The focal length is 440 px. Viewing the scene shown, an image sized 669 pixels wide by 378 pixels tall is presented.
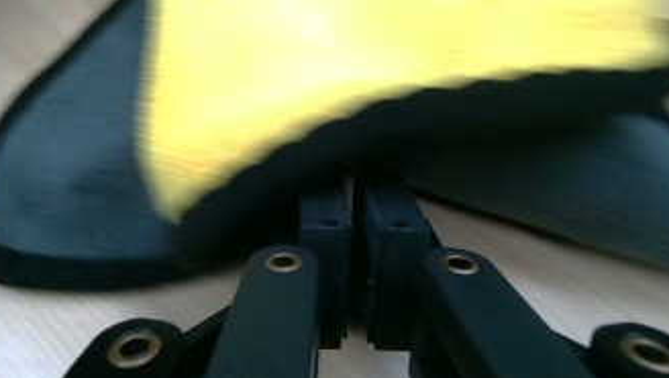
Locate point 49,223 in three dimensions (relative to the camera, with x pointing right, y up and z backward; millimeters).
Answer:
(-87, -11, -130)

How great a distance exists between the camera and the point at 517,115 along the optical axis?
3.81 inches

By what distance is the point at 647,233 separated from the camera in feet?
0.433

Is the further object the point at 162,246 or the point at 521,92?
the point at 162,246

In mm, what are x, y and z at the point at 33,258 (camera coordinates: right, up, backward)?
(-87, -20, -123)

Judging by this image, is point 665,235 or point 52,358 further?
point 665,235

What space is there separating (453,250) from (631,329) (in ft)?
0.084

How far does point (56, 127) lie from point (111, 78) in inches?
1.11

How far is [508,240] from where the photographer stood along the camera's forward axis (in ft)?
0.469

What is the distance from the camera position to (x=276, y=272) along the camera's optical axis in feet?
0.224

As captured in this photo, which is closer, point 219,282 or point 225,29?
point 219,282

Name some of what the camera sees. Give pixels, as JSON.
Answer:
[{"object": "cloth", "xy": [388, 45]}]

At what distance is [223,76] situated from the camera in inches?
4.71

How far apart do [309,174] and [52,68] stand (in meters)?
0.136

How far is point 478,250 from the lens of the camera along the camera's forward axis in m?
0.140

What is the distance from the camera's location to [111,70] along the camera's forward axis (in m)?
0.168

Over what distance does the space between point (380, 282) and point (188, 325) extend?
55 millimetres

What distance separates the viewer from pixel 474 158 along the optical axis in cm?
11.7
